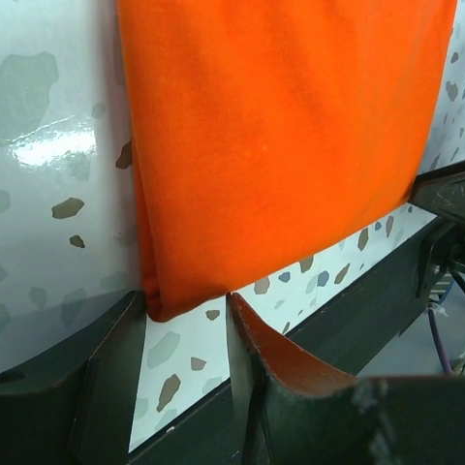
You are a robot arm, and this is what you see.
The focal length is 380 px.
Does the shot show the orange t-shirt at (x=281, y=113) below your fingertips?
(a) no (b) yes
(a) no
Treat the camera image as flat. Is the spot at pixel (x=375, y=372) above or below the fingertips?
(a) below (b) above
(a) below
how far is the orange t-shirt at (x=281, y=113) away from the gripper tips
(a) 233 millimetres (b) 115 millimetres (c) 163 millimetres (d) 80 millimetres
(d) 80 millimetres
